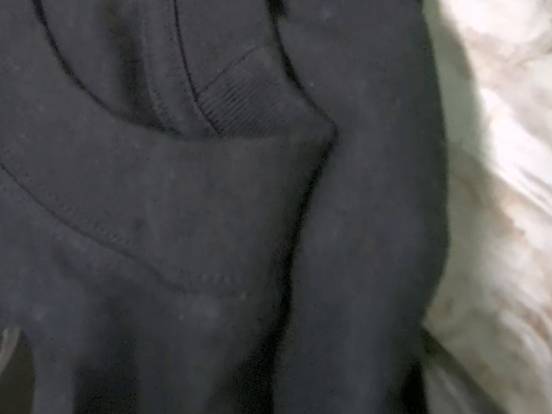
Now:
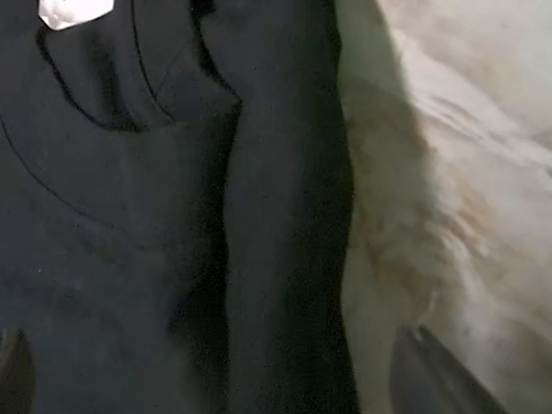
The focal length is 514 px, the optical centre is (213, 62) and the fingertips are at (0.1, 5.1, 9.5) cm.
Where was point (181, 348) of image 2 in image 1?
out of view
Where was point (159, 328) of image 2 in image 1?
[196, 396]
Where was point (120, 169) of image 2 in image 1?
[144, 176]
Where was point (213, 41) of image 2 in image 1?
[297, 50]
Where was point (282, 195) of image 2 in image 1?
[390, 257]
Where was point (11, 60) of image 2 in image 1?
out of view
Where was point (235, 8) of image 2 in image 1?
[321, 19]
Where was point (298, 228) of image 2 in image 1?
[407, 300]
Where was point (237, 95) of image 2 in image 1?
[332, 121]
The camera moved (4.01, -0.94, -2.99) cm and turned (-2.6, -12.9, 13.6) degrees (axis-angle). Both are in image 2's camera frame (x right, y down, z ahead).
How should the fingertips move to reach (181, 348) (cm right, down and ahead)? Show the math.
Match in image 1: out of view, so can't triangulate
Depth: about 12.4 cm
Right of the camera: about -0.8 cm
Down from the camera: about 6.4 cm
Offset = (right, down, depth) - fingertips = (-0.8, 6.4, 12.4) - (0.1, 5.1, 9.5) = (-0.9, 1.3, 2.9) cm
Between the fingers? no
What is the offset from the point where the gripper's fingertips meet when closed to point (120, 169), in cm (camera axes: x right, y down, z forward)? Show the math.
Match in image 1: (144, 176)
Lens distortion: small
Without the rotation = (144, 176) rotated by (2.6, 12.9, -13.6) degrees = (285, 151)
Disparity in x = 285 - 120 = 165 px
Pixels from centre = 285 - 213 = 72 px
Depth = (focal length * move right - pixels from centre * move ahead) / disparity = (514 * 4.01 - 72 * (-2.99)) / 165 = (2061.14 - (-215.28)) / 165 = 2276.42 / 165 = 13.8 cm
Right of the camera: about -2.5 cm
Down from the camera: about 2.7 cm
Offset = (right, down, depth) - fingertips = (-2.5, 2.7, 13.8) - (0.1, 5.1, 9.5) = (-2.6, -2.4, 4.3) cm
Between the fingers? no
